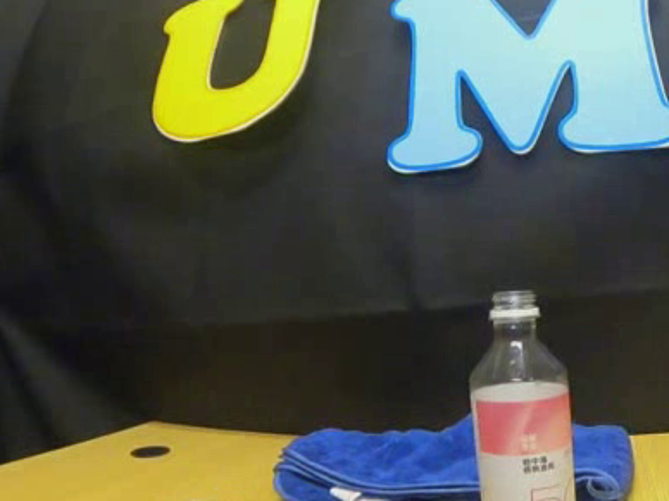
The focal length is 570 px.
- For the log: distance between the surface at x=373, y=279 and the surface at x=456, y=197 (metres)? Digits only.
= 0.148
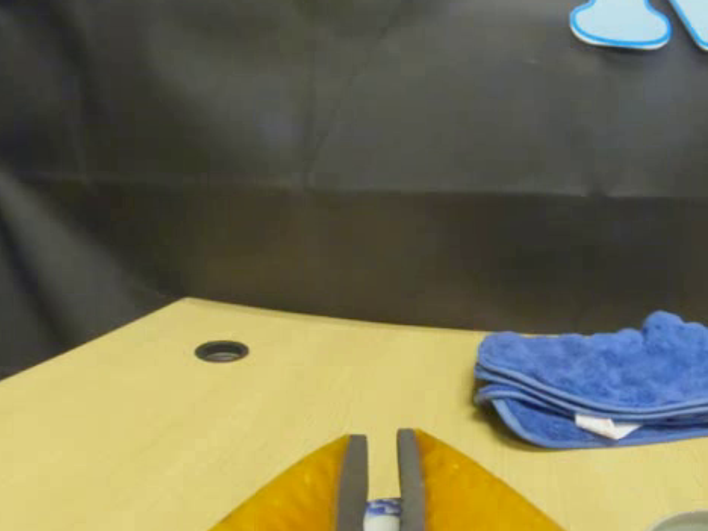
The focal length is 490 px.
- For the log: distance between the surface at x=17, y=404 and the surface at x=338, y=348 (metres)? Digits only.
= 0.318
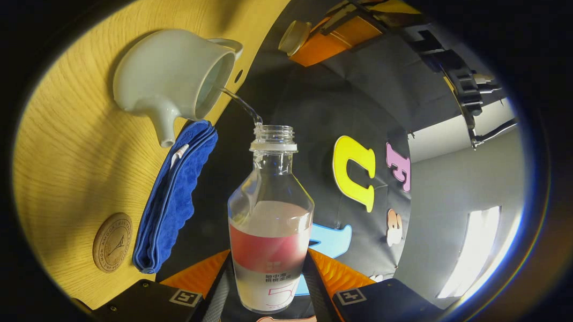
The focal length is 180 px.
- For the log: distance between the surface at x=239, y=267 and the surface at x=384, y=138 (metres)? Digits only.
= 0.908
